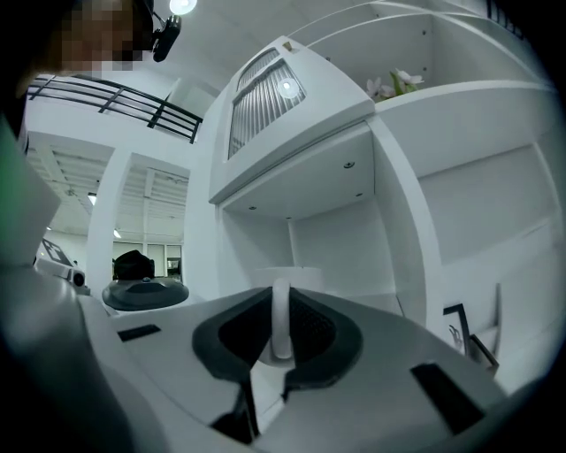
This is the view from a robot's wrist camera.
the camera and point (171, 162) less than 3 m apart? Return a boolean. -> True
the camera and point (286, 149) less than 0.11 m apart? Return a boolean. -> False
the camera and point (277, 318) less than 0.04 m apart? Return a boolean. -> False
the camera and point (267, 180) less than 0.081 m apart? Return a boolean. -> False
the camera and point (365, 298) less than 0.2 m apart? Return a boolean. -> False
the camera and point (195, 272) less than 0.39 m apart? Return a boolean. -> False
